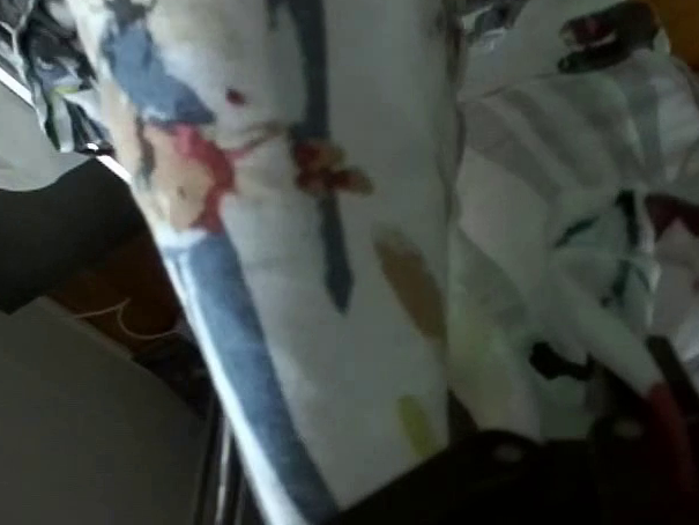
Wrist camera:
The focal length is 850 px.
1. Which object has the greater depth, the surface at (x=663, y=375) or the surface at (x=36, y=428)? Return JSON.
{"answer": "surface at (x=36, y=428)"}
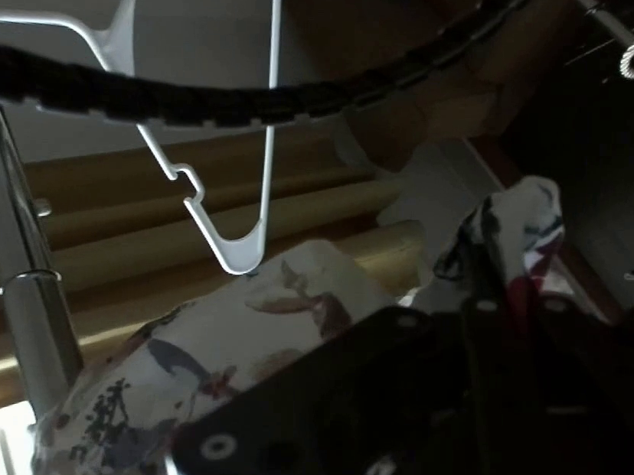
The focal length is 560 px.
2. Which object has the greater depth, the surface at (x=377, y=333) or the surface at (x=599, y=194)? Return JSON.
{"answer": "surface at (x=599, y=194)"}
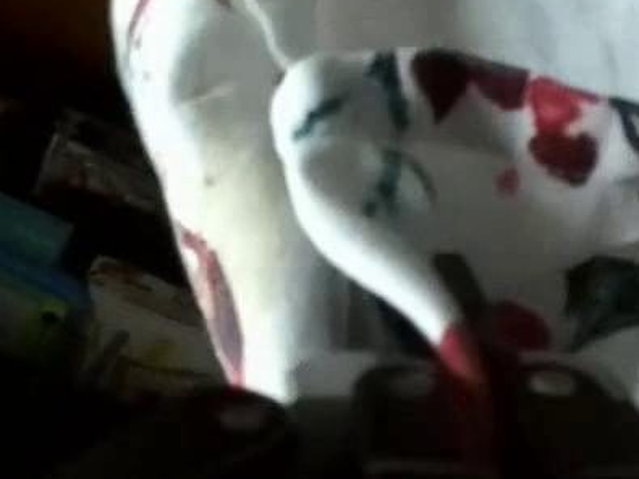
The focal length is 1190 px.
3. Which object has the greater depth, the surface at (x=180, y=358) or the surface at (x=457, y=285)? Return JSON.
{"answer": "surface at (x=180, y=358)"}
